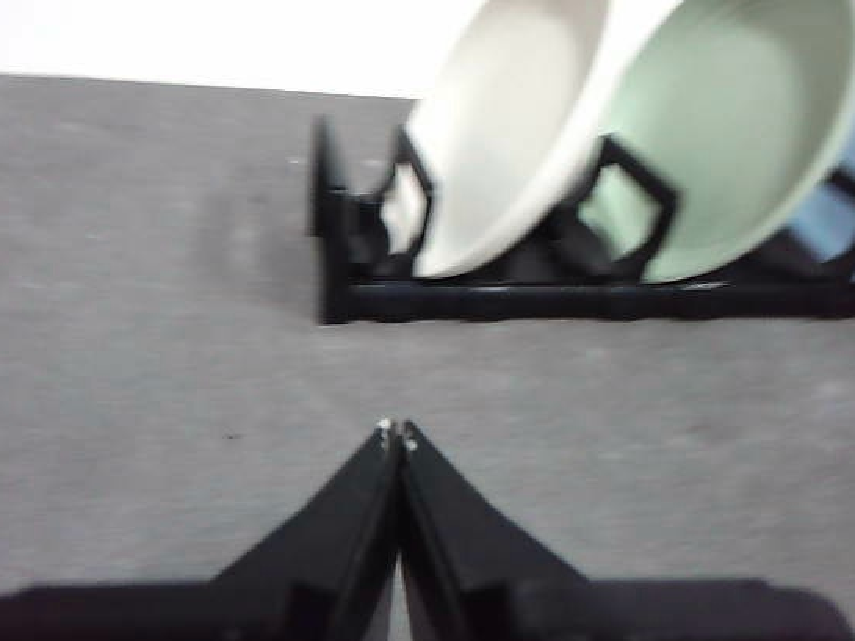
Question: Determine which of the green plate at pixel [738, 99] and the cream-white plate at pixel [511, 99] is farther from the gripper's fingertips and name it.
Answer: The green plate

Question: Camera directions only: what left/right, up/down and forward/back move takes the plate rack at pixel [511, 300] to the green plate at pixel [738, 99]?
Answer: 137 mm right; 118 mm up; 22 mm forward

